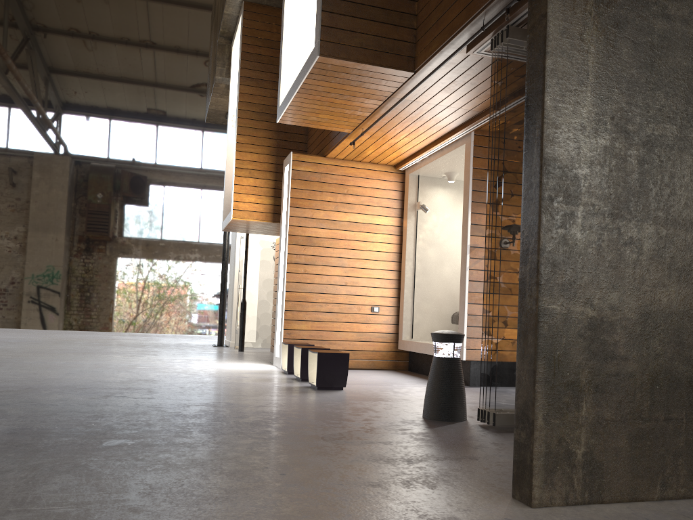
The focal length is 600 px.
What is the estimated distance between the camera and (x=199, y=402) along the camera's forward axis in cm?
499

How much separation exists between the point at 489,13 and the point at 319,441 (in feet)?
10.9

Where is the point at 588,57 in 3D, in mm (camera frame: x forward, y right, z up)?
(2666, 1076, 1032)

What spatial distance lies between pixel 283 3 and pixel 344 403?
4.89 meters

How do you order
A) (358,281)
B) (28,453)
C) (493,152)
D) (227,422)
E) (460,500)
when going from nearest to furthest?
(460,500), (28,453), (227,422), (493,152), (358,281)

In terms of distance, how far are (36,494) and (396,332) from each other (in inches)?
270

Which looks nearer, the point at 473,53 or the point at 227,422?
the point at 227,422

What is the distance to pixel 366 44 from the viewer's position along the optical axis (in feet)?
17.9

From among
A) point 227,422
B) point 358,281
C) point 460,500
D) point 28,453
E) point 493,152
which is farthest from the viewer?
point 358,281

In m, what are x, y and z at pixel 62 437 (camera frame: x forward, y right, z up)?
(3.46, -1.64, -0.85)

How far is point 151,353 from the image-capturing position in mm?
10055

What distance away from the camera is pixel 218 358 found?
9.70 metres

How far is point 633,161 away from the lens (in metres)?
2.72

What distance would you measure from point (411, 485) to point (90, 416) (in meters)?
2.47

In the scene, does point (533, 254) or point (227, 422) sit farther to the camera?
point (227, 422)

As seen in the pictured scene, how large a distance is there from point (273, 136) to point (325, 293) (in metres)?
2.86

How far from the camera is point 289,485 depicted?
2697 millimetres

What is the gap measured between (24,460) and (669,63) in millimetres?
3608

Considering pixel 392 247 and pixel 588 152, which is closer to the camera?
pixel 588 152

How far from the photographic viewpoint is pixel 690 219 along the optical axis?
281 cm

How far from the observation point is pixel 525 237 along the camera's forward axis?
8.76 feet

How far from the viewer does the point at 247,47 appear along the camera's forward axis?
31.5 feet

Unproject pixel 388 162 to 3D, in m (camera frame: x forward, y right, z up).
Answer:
(8.80, 0.62, 1.88)
